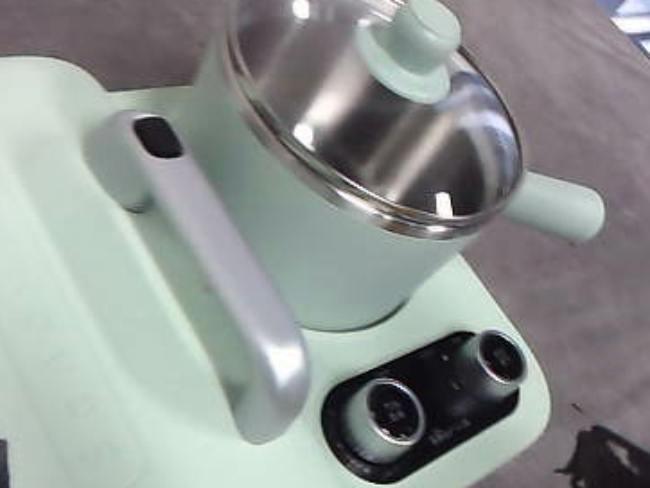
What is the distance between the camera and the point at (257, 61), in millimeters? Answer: 345
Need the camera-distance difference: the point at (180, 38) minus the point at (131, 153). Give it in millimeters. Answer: 257
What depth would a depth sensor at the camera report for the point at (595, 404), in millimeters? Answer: 546
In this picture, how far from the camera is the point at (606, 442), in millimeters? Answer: 113
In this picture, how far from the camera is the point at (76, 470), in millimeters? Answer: 261
